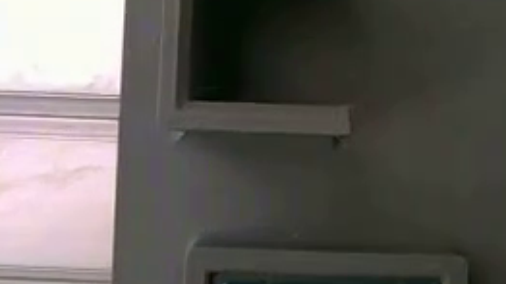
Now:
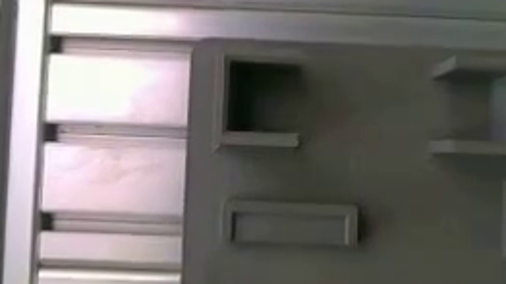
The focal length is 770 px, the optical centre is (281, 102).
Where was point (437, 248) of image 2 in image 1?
out of view
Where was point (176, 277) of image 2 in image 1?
out of view
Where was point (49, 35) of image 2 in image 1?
out of view
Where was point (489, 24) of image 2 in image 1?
out of view
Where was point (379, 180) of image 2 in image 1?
[505, 206]
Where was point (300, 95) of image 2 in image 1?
[347, 33]
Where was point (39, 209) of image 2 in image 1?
out of view
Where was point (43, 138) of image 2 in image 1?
out of view
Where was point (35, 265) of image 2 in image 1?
out of view
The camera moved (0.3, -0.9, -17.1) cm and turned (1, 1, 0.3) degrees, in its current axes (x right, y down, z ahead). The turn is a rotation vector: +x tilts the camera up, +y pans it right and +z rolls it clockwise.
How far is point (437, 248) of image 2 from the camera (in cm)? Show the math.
In image 1: out of view, so can't triangulate
Depth by eye ≈ 34.0 cm
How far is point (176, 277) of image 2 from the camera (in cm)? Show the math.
In image 1: out of view, so can't triangulate
Depth by eye ≈ 34.3 cm
